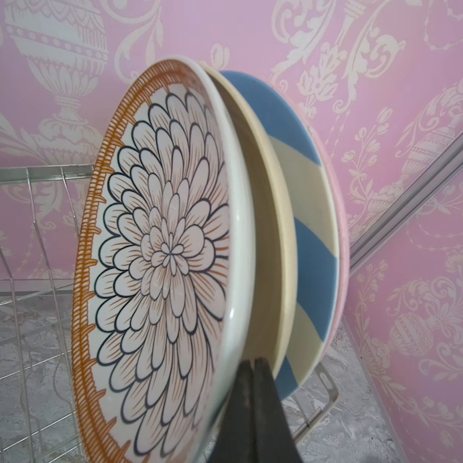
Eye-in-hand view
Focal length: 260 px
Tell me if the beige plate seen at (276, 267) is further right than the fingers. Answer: yes
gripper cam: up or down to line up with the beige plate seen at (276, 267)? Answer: up
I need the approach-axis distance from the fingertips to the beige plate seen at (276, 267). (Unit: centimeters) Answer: 2.2cm
